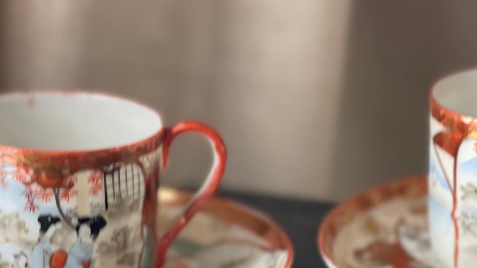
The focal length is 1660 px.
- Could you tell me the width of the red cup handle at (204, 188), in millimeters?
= 17
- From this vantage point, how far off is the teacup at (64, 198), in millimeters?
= 467
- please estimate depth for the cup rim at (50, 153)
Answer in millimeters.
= 465
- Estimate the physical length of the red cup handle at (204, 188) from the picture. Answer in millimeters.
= 46
